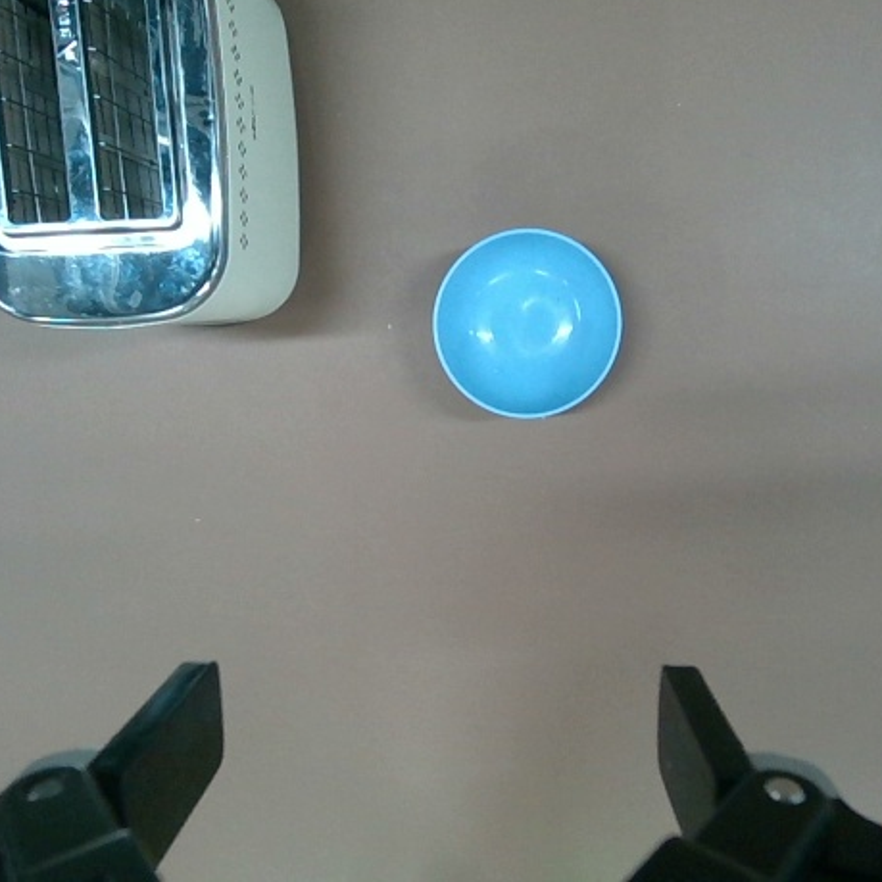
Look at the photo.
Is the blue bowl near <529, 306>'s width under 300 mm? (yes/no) yes
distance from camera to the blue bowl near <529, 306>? 22.2 in
